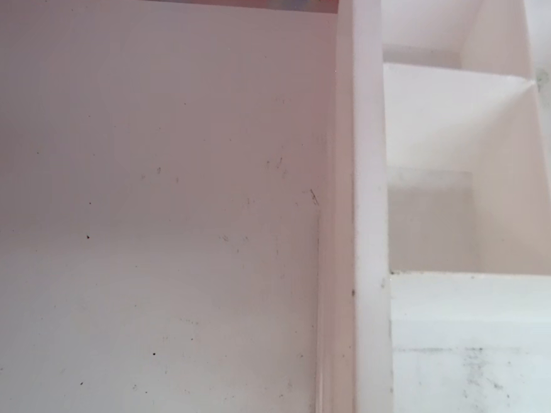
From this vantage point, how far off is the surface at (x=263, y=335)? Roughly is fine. 35 cm from the camera.
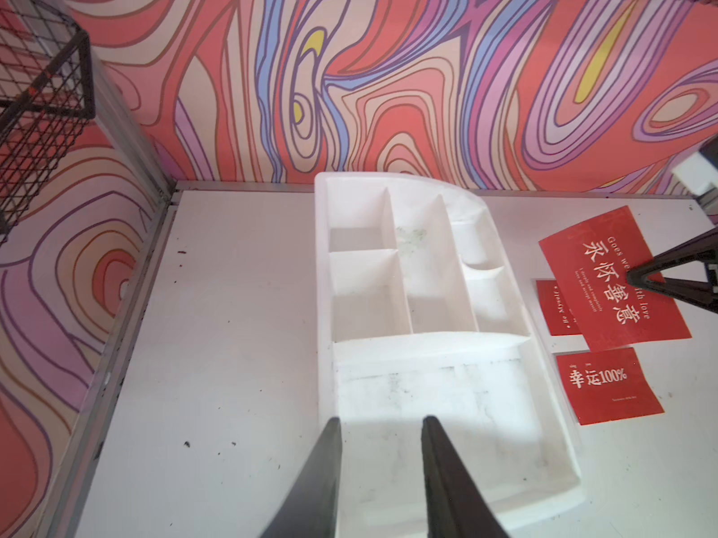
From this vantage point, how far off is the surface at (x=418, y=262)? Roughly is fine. 28 cm from the camera.
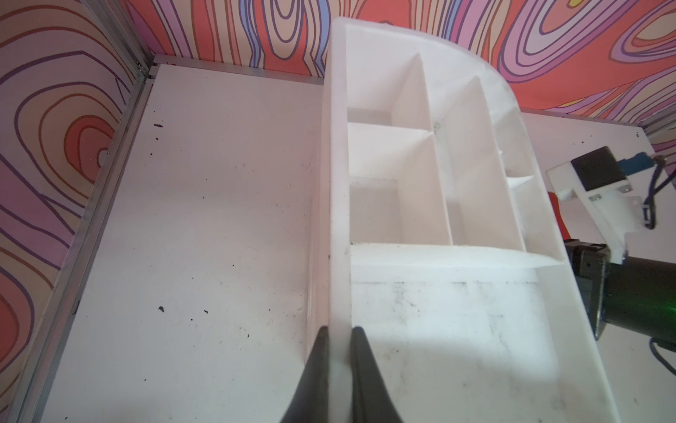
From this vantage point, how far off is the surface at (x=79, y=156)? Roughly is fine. 35 cm from the camera.
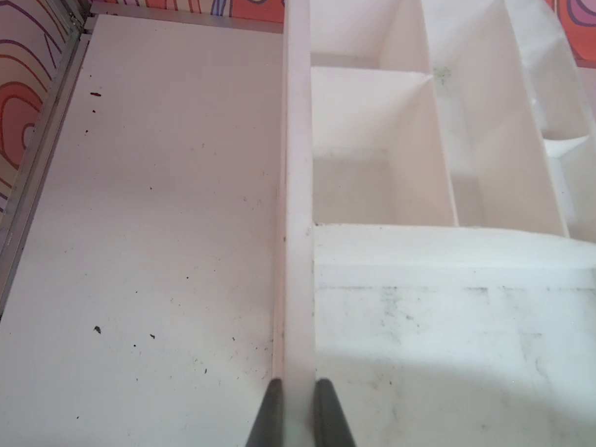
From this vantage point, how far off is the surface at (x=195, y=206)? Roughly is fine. 38 cm from the camera.
